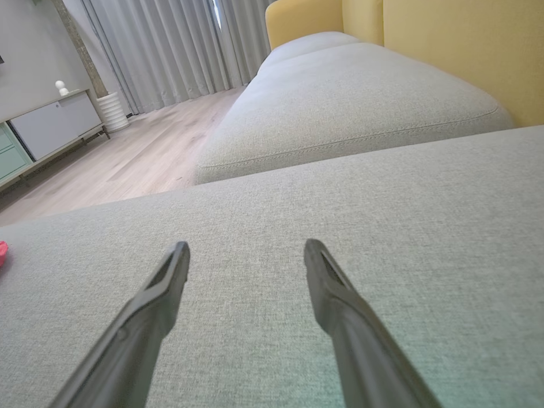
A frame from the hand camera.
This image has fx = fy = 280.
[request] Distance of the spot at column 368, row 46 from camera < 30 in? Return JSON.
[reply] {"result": false}
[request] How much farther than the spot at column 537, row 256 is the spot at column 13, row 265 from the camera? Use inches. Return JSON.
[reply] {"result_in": 4}
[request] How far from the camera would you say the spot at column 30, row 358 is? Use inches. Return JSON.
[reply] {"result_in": 6}
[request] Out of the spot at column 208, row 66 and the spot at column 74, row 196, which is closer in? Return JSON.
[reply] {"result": "spot at column 74, row 196"}
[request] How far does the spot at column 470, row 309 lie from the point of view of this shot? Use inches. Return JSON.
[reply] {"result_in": 6}
